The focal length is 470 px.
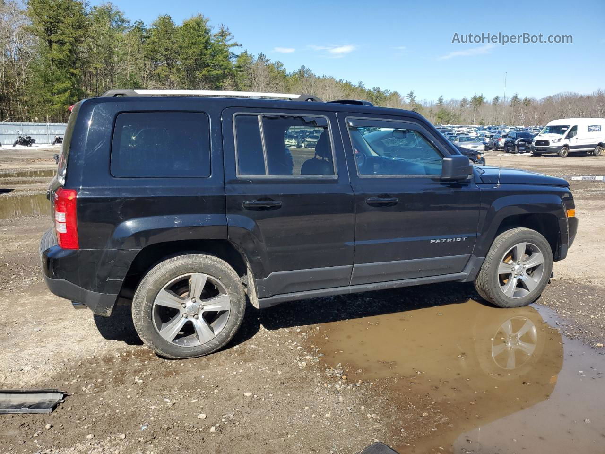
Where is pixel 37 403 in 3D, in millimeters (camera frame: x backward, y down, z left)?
(-3133, 1170, 1763)

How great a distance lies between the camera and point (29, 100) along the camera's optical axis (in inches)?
1921

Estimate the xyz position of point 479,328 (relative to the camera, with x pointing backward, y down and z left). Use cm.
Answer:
(-444, 96, -166)

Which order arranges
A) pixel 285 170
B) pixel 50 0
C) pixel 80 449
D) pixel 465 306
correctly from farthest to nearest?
pixel 50 0, pixel 465 306, pixel 285 170, pixel 80 449

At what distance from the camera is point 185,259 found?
364 centimetres

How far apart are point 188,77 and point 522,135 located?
134ft

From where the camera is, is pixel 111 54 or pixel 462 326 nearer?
pixel 462 326

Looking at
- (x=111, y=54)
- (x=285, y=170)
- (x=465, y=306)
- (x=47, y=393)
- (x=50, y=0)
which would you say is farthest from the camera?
(x=111, y=54)

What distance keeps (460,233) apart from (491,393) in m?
1.54

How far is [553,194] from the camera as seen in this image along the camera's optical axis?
481 cm

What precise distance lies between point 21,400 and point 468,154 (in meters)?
7.47

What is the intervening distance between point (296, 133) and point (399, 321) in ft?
6.76

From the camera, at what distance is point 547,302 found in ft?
16.7

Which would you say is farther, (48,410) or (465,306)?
(465,306)

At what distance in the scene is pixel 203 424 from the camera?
2.97 meters

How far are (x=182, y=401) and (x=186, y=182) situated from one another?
1.56 meters

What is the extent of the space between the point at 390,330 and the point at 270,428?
1783 millimetres

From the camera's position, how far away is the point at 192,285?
368 cm

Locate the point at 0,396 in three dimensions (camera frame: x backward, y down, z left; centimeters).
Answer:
(-318, 114, 204)

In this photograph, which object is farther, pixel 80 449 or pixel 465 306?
pixel 465 306

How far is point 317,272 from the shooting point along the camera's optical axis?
3.96 metres

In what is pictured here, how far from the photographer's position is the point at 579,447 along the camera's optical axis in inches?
109

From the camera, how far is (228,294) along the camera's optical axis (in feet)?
12.4
